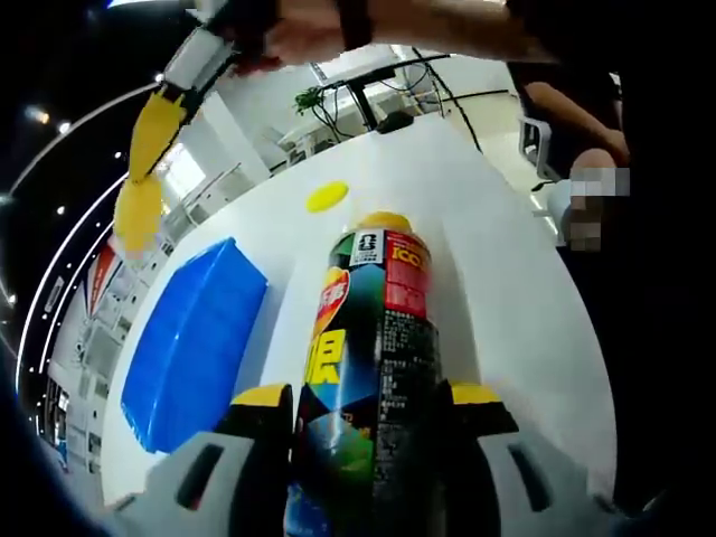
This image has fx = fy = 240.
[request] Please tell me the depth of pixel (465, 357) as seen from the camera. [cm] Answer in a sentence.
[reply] The camera is separated from pixel (465, 357) by 13.1cm.
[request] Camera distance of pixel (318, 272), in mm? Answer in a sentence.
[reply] Relative to the camera, pixel (318, 272) sits at a depth of 243mm.
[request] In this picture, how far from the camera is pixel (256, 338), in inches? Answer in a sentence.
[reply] Along the camera's viewing axis, pixel (256, 338) is 8.4in out.
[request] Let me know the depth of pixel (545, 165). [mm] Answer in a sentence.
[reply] Pixel (545, 165) has a depth from the camera of 586mm.
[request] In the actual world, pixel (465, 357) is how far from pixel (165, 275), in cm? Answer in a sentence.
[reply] The Euclidean distance from pixel (465, 357) to pixel (165, 275) measures 93.8cm.
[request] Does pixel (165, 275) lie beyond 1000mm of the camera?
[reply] No.
